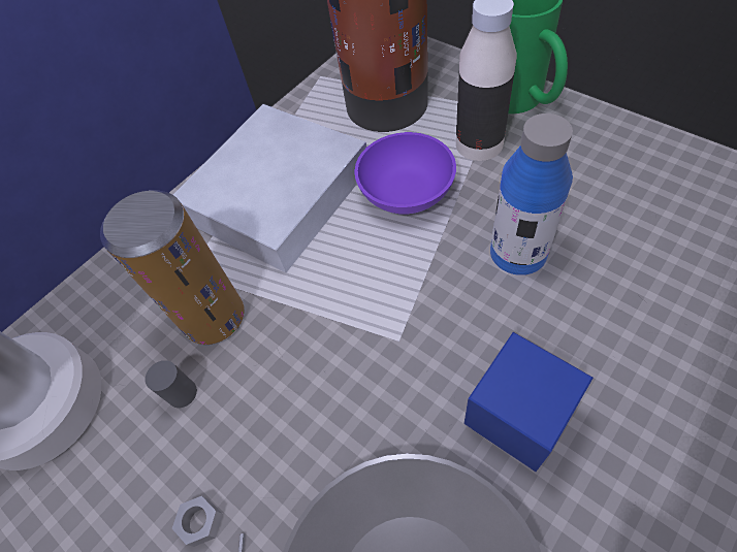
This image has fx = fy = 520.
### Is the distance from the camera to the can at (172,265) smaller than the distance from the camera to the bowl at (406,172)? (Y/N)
Y

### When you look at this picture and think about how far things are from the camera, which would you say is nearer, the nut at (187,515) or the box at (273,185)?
the nut

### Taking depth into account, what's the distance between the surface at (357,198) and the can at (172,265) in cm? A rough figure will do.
21 centimetres

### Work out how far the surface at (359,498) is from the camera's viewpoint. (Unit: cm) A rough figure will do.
34 centimetres

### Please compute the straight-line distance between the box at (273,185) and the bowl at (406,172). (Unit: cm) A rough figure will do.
13 centimetres

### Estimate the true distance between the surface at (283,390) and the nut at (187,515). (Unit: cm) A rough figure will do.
10 centimetres

